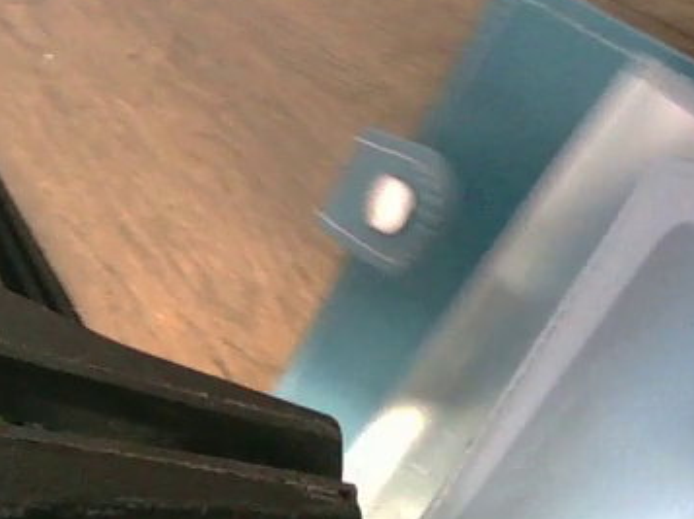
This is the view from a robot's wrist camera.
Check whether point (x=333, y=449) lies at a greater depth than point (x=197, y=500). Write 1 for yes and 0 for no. 1
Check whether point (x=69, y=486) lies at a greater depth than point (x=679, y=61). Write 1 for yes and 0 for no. 0
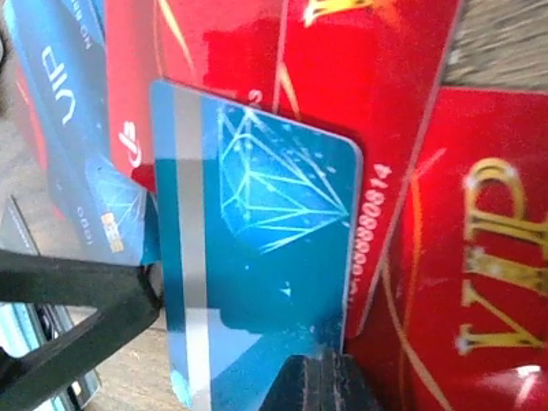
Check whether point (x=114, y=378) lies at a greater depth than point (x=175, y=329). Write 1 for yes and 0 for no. 1
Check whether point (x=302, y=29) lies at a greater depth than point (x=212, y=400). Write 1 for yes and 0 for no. 0
